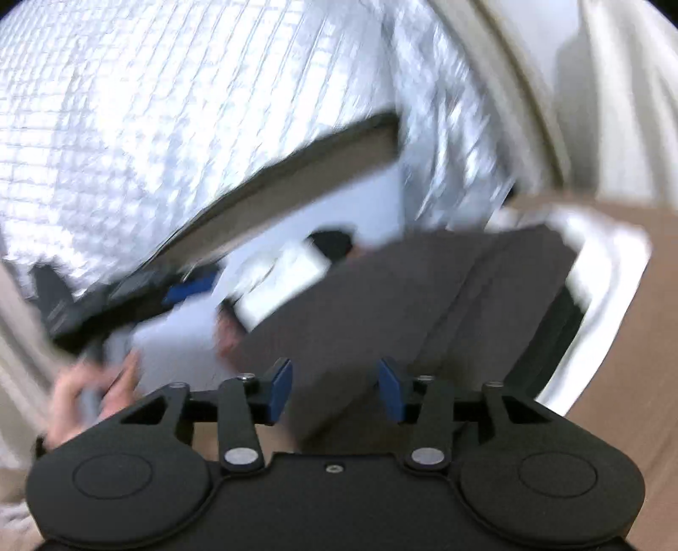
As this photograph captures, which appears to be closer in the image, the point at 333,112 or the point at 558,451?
the point at 558,451

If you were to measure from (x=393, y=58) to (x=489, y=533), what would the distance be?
40.37 inches

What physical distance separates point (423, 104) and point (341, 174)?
0.367 metres

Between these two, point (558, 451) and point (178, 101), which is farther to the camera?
point (178, 101)

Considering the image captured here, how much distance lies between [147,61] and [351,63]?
56.6 cm

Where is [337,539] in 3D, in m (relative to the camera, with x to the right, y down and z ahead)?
(0.001, 0.036, 0.037)

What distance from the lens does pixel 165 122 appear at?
0.643 metres

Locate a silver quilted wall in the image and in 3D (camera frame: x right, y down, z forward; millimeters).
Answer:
(169, 106), at (-421, -480, 630)

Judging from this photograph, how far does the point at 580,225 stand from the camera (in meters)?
0.374

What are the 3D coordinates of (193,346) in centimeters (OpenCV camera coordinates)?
(-43.4, 16.3, 90.7)

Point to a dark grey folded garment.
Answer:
(403, 296)

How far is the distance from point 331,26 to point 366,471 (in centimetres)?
99.0

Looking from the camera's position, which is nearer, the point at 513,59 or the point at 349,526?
the point at 349,526

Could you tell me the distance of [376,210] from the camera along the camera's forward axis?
959mm

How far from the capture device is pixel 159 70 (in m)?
0.588

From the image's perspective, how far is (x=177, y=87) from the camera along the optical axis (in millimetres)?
619

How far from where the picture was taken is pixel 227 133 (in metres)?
0.688

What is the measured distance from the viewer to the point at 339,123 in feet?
2.423

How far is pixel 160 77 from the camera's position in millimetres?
596
